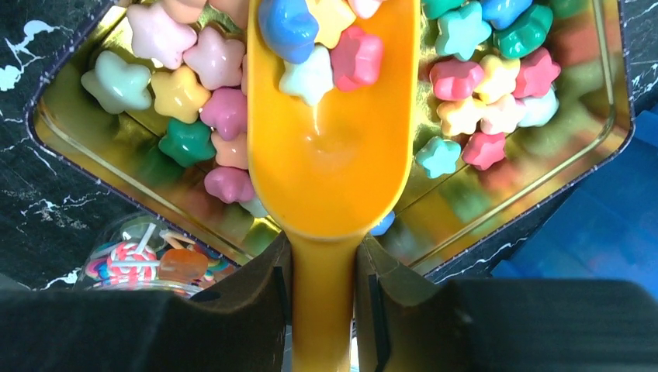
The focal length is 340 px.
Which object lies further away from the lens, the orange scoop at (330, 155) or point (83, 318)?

orange scoop at (330, 155)

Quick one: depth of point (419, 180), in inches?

8.0

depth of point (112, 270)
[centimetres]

16.2

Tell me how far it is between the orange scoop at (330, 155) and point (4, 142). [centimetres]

14.4

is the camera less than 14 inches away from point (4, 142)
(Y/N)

Y.

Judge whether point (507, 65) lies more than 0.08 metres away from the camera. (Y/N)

Y.

